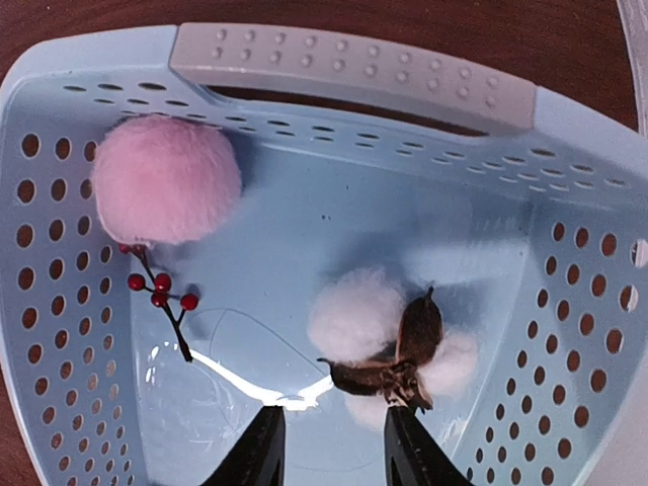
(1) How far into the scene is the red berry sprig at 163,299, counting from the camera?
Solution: 14.5cm.
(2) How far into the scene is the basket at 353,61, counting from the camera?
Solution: 6.1cm.
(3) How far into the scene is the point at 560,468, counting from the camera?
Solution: 8.7cm.
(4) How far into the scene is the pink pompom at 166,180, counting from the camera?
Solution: 10.5cm.
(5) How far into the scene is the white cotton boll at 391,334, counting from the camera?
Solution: 13.1cm.
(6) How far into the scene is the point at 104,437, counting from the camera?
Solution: 13.2cm.
